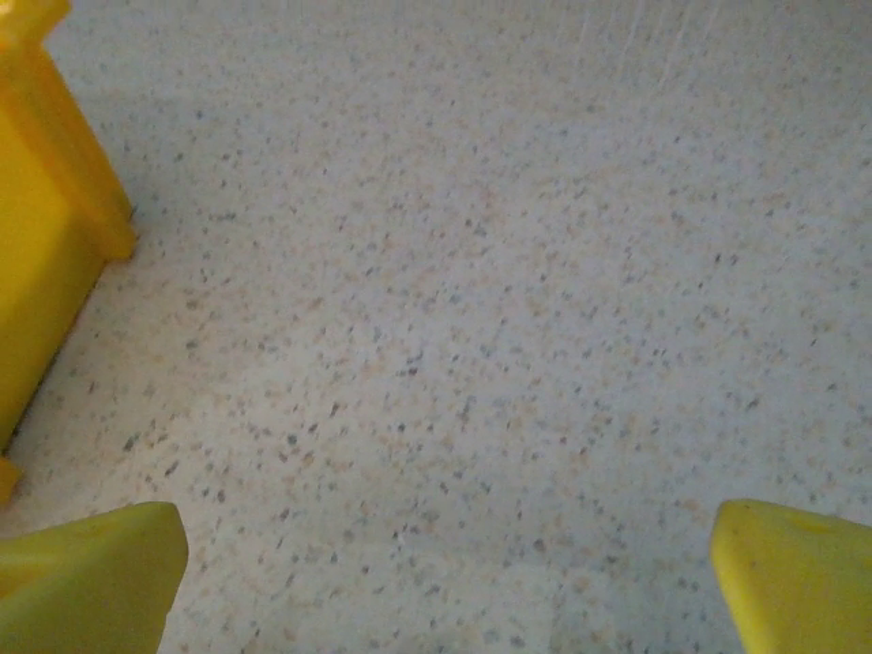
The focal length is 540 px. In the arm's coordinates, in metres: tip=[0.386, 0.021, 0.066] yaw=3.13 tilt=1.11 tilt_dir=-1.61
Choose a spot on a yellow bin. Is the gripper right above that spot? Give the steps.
Yellow bin: pixel (41, 220)
Spot straight below the gripper: (433, 595)
Gap right in the image: about -0.119 m
Gap up in the image: about 0.093 m
Image right, in the arm's axes = (cos(yaw), sin(yaw)) = (cos(3.13), sin(3.13)) = (-1.000, 0.012)
Image up, in the arm's axes = (-sin(yaw), cos(yaw)) = (-0.012, -1.000)
Move = gap right * image right + gap up * image up = -0.119 * (-1.000, 0.012) + 0.093 * (-0.012, -1.000) = (0.118, -0.094) m
Goal = tip + move = (0.386, 0.021) + (0.118, -0.094) = (0.504, -0.073) m
Distance to move = sqrt(0.118^2 + (-0.094)^2) = 0.151 m
Lined up (within 0.02 m)? 0.151 >= 0.02, so no
